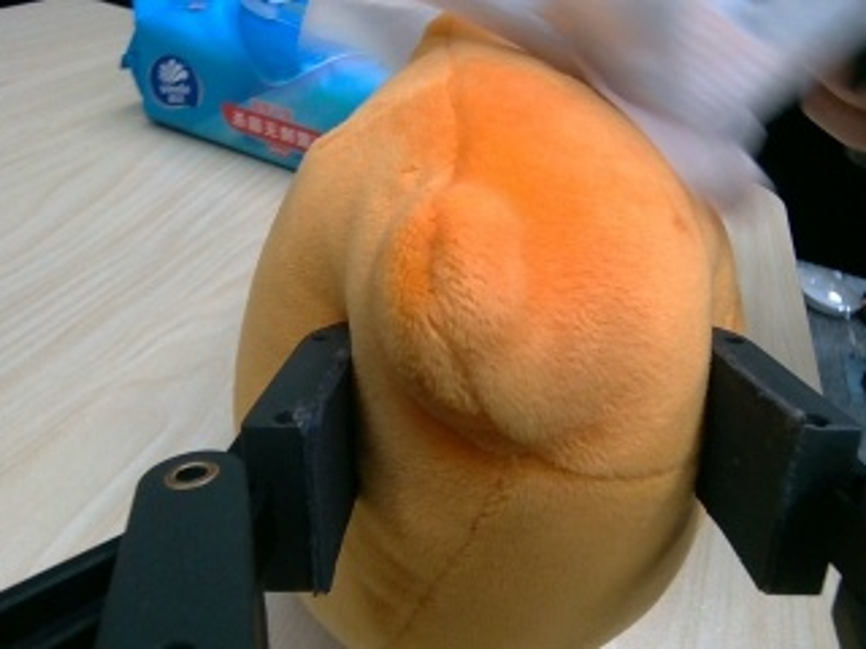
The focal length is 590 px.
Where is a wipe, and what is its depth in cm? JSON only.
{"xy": [694, 82], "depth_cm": 11.0}
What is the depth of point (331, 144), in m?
0.10
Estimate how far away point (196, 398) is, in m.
0.20
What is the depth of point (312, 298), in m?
0.10
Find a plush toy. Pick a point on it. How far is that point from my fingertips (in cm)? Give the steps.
Where the fingertips would meet: at (518, 363), depth ≈ 11.4 cm
Plush toy: at (518, 312), depth ≈ 7.4 cm
Ahead = object depth - fingertip depth = 7.4 - 11.4 = -4.0 cm
Right of the fingertips ≈ -0.3 cm
Down from the fingertips ≈ -0.9 cm
Total distance = √(ahead² + right² + down²) = √((-4.0)² + (-0.3)² + (-0.9)²) = 4.1 cm
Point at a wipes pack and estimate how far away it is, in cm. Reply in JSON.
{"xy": [234, 74], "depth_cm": 30.3}
